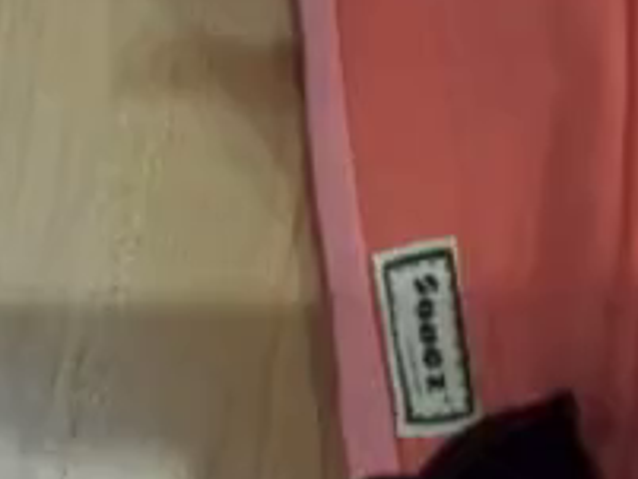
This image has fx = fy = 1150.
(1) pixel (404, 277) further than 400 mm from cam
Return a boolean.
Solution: False
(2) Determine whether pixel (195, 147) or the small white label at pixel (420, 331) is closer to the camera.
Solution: The small white label at pixel (420, 331).
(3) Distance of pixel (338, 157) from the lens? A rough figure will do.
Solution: ~230 mm.
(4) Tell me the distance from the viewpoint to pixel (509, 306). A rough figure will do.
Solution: ~194 mm.
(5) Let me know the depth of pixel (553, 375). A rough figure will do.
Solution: ~184 mm.
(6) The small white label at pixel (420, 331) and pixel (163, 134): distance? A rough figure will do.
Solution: ~88 mm.
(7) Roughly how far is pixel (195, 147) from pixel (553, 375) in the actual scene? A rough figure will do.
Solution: ~114 mm.
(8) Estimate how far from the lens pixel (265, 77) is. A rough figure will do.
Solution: ~273 mm.
